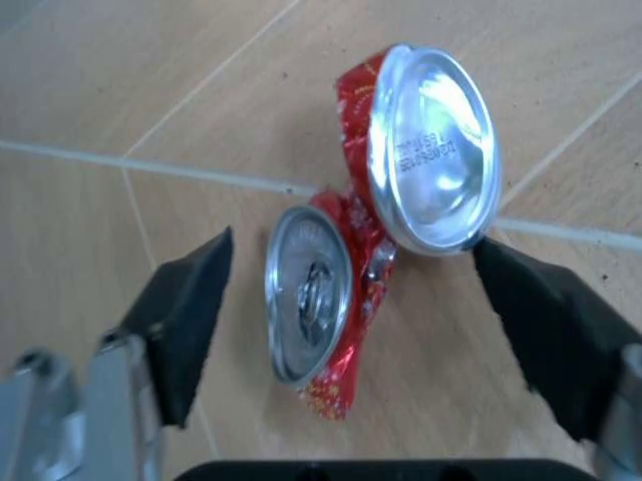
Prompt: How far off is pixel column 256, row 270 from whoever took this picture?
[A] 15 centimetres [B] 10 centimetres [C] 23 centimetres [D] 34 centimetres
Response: A

